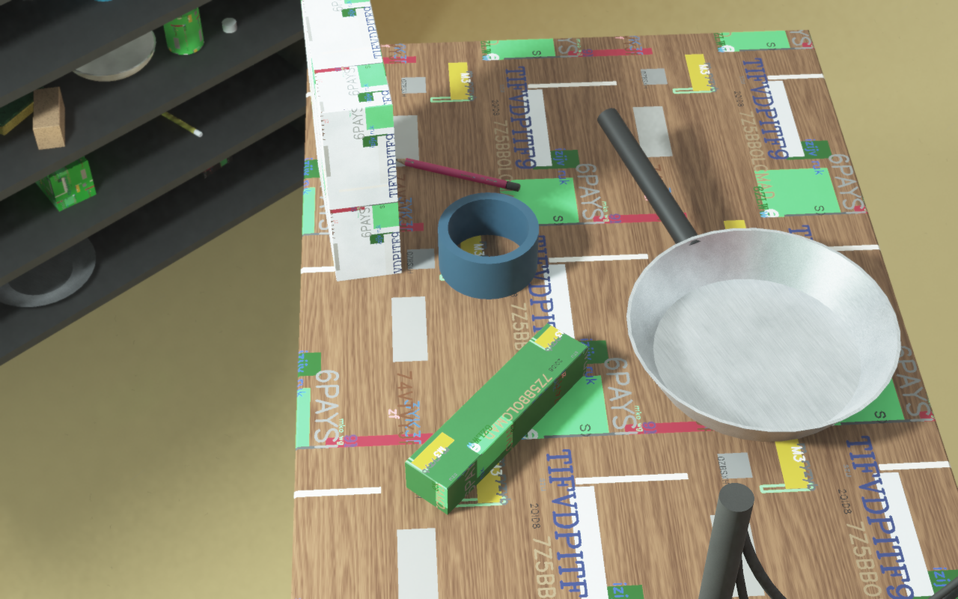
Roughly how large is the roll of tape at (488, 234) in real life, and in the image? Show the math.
True span: about 10.5 cm
Endpoints: (488, 192), (488, 299)
Apparent span = 299 - 192 = 107 px
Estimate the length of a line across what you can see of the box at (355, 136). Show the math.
True span: about 6.8 cm
Endpoints: (316, 141), (393, 133)
Apparent span = sqrt((393 - 316)^2 + (141 - 133)^2) = 77 px
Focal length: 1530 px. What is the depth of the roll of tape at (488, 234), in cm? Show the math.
Depth = focal length * true span / apparent span = 1530 * 10.5 / 107 = 150.1 cm
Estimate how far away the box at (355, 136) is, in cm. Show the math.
Depth = focal length * true span / apparent span = 1530 * 6.8 / 77 = 135.1 cm
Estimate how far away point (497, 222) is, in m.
1.478
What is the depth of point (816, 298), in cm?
142.9
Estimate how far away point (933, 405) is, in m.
2.520
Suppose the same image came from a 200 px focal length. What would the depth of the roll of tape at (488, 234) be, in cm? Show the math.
Depth = focal length * true span / apparent span = 200 * 10.5 / 107 = 19.6 cm
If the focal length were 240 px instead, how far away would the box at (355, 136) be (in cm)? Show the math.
Depth = focal length * true span / apparent span = 240 * 6.8 / 77 = 21.2 cm
